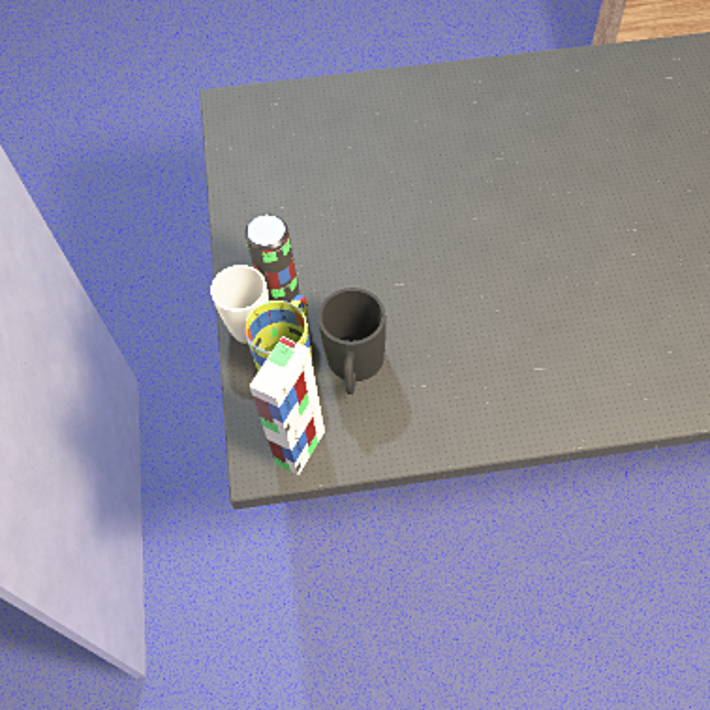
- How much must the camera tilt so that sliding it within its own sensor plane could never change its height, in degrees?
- 31 deg
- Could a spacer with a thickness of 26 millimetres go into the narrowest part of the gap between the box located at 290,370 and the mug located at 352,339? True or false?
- true
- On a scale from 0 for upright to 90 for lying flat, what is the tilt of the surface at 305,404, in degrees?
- 0 deg
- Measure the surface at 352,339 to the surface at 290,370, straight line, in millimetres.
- 263 millimetres
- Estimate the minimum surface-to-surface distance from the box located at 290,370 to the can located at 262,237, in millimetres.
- 172 millimetres
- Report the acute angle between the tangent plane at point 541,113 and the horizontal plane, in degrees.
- 0 deg
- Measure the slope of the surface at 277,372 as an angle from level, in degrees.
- 1 deg
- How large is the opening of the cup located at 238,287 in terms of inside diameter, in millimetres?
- 64 millimetres
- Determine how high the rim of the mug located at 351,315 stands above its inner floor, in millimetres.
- 95 millimetres
